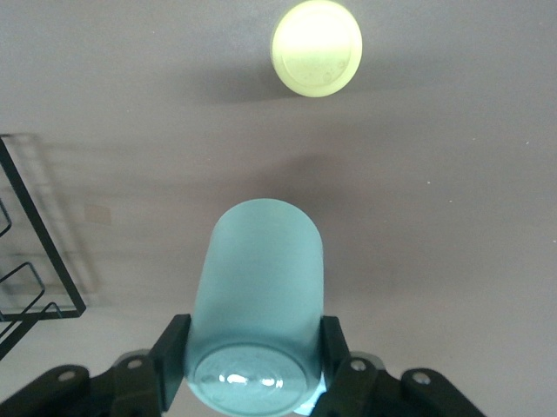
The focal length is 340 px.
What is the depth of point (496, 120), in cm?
30.0
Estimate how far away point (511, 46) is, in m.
0.27
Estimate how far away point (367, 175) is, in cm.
33.2
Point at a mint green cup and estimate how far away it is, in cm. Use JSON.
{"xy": [252, 362], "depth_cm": 12.8}
